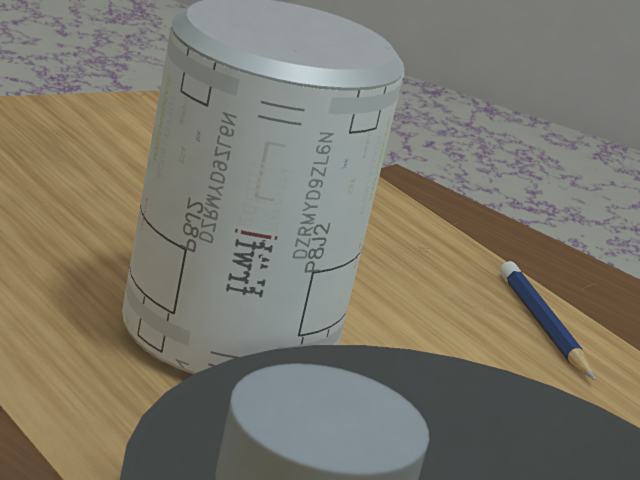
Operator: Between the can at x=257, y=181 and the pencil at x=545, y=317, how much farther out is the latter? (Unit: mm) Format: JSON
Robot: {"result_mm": 118}
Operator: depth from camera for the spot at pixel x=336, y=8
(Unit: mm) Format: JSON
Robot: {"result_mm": 4028}
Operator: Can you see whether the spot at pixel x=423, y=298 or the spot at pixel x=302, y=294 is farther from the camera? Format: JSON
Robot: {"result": "spot at pixel x=423, y=298"}
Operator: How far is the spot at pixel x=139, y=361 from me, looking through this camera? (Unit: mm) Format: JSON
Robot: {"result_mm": 484}
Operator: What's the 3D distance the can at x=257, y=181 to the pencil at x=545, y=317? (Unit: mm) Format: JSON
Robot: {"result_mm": 164}
